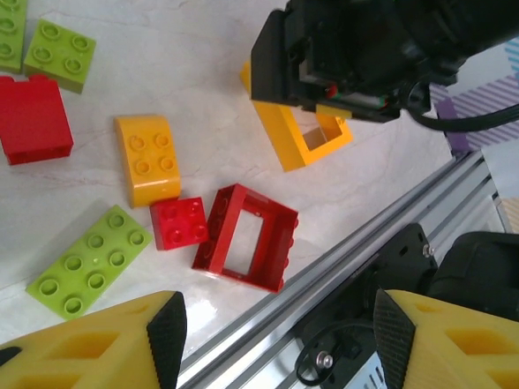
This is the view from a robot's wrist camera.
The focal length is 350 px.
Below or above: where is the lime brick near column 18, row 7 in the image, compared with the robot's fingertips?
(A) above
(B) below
A

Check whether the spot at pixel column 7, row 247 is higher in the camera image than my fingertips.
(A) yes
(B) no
A

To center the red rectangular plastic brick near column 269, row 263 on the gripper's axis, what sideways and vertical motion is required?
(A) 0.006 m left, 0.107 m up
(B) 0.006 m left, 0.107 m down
B

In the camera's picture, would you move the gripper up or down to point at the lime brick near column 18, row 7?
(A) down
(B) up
B

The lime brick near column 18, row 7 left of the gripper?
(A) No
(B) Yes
B

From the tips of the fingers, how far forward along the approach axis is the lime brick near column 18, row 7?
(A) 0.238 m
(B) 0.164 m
B

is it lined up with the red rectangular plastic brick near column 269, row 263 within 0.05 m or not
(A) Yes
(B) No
B

